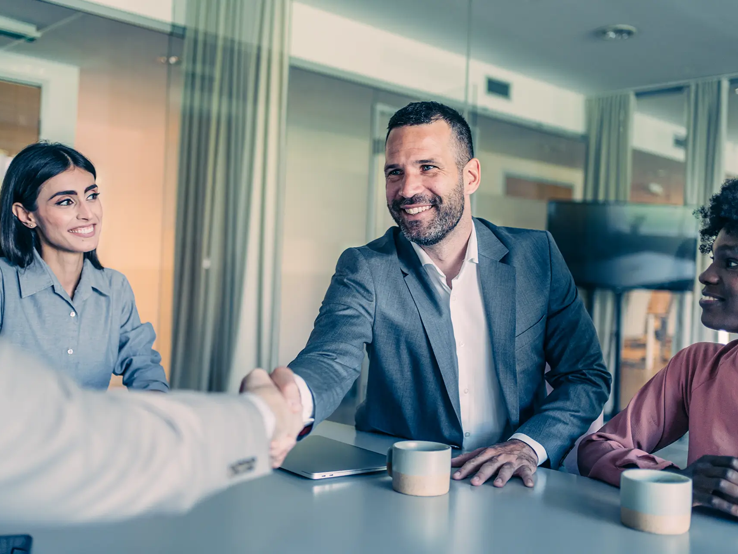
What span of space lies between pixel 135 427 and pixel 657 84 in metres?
3.67

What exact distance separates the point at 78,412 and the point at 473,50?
4177 millimetres

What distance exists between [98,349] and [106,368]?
0.07 metres

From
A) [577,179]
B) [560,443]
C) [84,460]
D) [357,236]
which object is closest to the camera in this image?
[84,460]

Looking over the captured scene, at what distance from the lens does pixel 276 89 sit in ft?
14.6

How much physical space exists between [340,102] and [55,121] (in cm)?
193

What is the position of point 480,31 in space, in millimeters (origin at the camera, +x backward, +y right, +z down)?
(-4293, 708, -1562)

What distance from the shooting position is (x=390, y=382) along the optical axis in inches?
72.9

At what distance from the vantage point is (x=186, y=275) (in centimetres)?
456

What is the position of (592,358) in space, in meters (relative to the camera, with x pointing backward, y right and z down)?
(-1.83, 0.61, 0.22)

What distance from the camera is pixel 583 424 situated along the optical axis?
1703mm

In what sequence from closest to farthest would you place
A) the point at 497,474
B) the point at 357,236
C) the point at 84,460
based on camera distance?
the point at 84,460 < the point at 497,474 < the point at 357,236

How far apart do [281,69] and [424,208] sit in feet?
9.52

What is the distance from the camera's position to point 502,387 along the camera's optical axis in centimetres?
182

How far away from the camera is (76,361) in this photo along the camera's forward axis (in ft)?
7.05

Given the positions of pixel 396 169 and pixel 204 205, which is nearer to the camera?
pixel 396 169

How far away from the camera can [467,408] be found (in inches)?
73.6

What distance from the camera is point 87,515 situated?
56 centimetres

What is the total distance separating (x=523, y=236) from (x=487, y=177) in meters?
2.43

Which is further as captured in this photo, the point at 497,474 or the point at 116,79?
the point at 116,79

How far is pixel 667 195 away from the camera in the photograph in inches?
140

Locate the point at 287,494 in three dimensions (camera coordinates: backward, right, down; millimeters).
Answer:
(-1172, -141, 376)

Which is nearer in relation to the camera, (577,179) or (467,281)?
(467,281)
